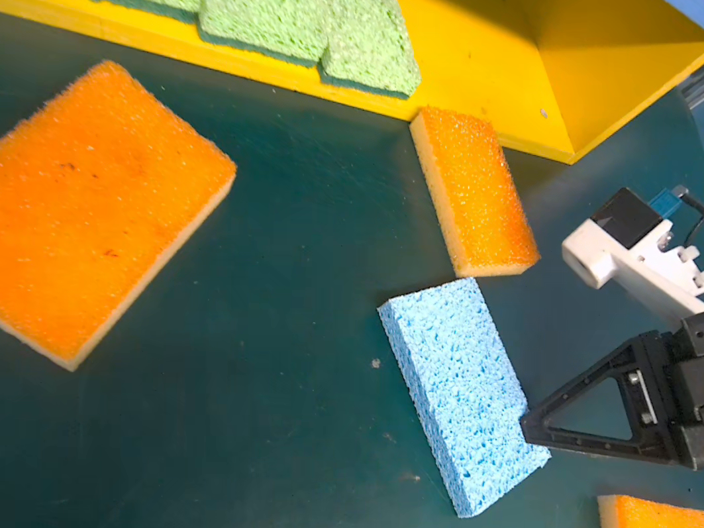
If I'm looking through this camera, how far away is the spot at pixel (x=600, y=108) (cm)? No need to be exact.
The depth is 41 cm.

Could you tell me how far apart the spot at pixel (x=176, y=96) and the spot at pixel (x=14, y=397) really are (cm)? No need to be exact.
Somewhere around 16 cm.

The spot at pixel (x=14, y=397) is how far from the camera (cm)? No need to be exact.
That's 16 cm.

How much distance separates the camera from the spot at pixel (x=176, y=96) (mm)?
253 mm from the camera.

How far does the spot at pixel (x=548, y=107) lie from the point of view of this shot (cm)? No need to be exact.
44 cm.

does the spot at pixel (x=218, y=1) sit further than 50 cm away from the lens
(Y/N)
N

